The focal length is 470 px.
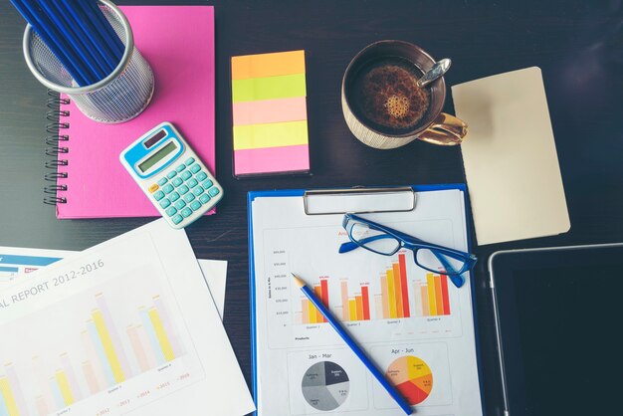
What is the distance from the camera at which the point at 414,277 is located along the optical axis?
60cm

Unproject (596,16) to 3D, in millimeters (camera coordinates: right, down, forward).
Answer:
(407, -274, 667)

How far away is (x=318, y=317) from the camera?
0.59 m

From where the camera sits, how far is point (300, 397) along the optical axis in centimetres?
57

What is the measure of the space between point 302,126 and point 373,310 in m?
0.25

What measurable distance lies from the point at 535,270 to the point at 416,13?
380mm

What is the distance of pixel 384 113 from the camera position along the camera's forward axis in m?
0.56

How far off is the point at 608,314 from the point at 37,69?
0.70m

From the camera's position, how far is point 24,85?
618mm

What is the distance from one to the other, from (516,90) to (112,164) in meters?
0.54

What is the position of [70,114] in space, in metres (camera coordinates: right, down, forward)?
(-0.31, -0.12, 0.61)

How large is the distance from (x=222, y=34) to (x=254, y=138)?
0.53ft

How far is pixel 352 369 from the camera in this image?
579 mm

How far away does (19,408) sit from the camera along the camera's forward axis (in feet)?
1.82

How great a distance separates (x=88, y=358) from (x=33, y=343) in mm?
68

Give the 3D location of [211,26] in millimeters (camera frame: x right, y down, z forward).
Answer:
(-135, -246, 631)

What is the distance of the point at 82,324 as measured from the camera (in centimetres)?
57

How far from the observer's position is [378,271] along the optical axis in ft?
1.96

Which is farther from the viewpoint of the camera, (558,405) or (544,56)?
(544,56)
